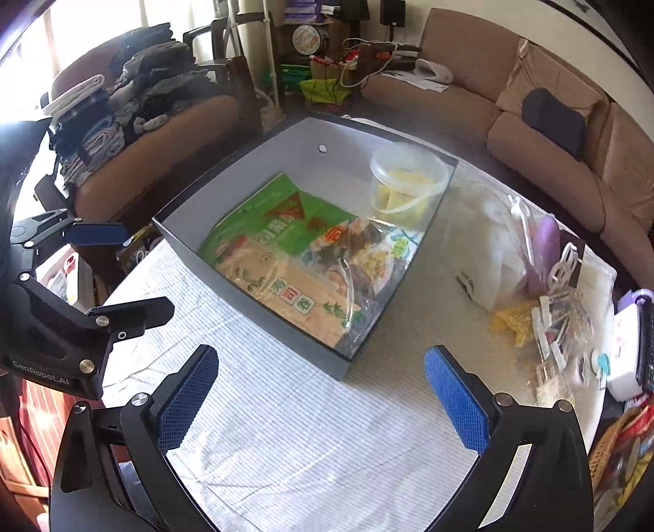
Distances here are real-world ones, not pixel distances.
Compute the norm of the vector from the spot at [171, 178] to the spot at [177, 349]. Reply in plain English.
26.7 inches or so.
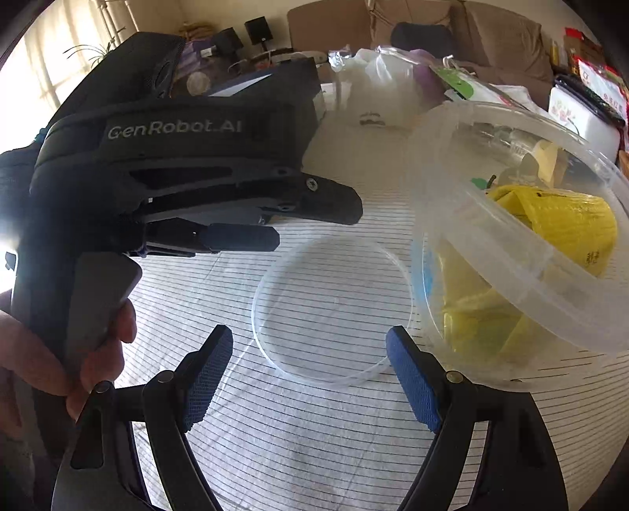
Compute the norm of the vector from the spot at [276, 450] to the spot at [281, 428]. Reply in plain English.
0.5 inches or so.
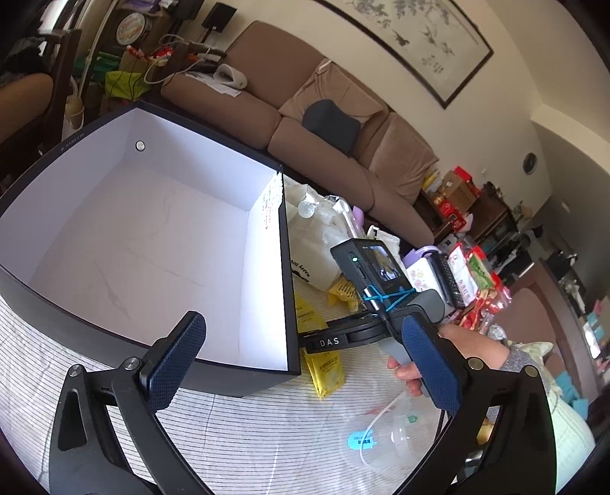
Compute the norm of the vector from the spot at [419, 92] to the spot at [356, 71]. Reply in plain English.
23.3 inches or so.
